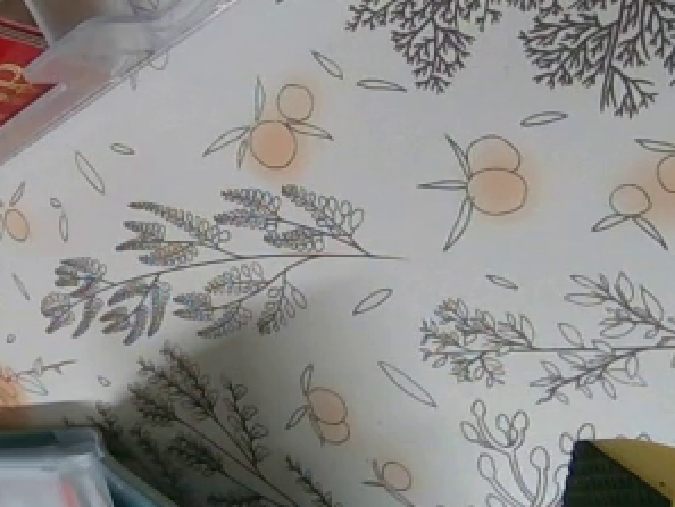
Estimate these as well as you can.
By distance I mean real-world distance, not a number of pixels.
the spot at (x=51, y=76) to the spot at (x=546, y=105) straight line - 4.2in.
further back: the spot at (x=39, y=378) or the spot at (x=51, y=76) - The spot at (x=39, y=378).
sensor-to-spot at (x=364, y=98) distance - 6.9in.
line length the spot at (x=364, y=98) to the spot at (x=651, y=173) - 2.1in.
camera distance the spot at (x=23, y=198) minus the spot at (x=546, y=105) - 2.8in.
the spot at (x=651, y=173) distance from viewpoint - 6.2in.
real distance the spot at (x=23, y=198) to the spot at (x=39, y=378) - 2.2in.
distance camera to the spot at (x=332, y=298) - 7.7in.
